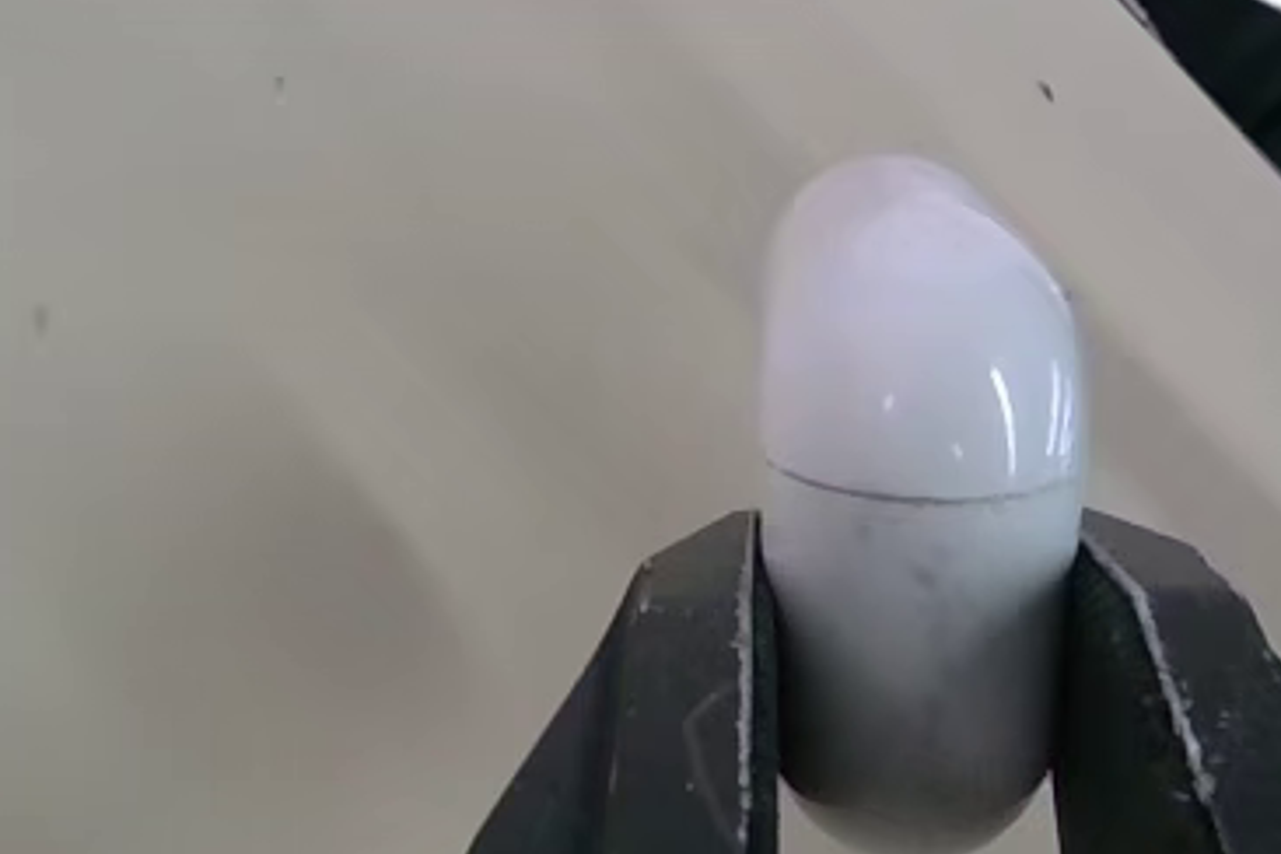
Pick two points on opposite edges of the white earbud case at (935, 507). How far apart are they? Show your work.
Physical size ≈ 1.9 cm
Opposite edges: (764, 507), (1083, 507)
Size in the image = 1083 - 764 = 319 px
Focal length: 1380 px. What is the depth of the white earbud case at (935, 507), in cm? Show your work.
Depth = focal length · physical size / size in the image = 1380 · 1.9 / 319 = 8.2 cm
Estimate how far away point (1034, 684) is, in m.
0.084
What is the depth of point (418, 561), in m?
0.181
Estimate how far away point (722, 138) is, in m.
0.306
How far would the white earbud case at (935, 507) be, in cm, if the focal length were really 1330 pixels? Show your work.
Depth = focal length · physical size / size in the image = 1330 · 1.9 / 319 = 7.9 cm
